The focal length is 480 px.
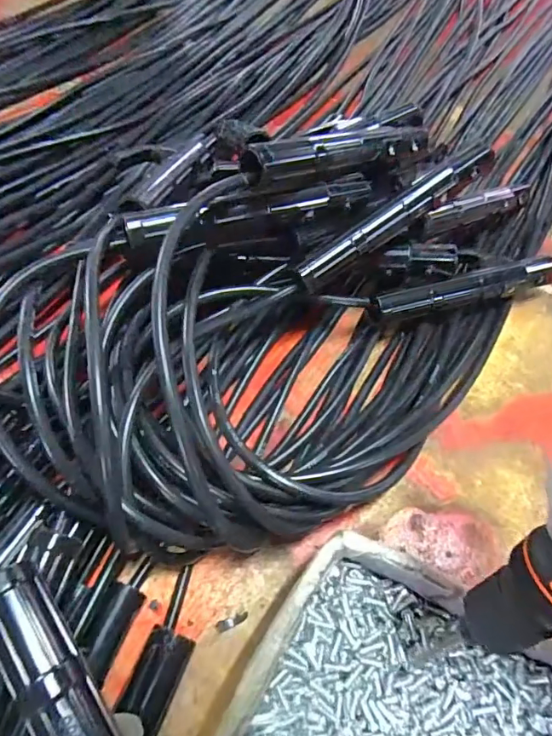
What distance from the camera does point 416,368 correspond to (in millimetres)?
418

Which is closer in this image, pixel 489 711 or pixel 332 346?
pixel 489 711

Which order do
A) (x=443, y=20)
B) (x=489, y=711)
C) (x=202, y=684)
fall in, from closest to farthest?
(x=489, y=711) < (x=202, y=684) < (x=443, y=20)

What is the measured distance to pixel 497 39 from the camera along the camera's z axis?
76.2 centimetres

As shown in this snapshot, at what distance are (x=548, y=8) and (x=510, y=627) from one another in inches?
40.02

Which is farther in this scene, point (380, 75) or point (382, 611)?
point (380, 75)

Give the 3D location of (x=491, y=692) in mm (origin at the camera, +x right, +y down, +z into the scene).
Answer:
(127, 192, 282)

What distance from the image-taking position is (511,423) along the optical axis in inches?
16.18

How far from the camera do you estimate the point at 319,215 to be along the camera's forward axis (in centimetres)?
38.0

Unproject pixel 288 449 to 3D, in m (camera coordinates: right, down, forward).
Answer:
(0.010, 0.067, 0.392)

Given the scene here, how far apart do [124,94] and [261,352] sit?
0.470m

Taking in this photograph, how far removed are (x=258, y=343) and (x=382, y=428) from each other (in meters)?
0.141

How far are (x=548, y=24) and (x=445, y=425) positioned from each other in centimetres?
79.5

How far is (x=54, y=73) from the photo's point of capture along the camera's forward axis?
0.716 metres

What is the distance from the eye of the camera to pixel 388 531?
364 mm

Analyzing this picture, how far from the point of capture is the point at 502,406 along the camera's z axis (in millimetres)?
421

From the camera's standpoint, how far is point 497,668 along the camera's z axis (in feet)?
0.947

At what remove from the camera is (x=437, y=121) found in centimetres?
64.9

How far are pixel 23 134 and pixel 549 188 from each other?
2.137 feet

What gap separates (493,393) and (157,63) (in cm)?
66.7

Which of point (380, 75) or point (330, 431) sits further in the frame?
point (380, 75)

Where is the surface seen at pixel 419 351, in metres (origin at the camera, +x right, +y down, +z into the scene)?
(0.130, -0.015, 0.431)

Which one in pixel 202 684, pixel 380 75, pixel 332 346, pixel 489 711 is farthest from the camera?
pixel 380 75
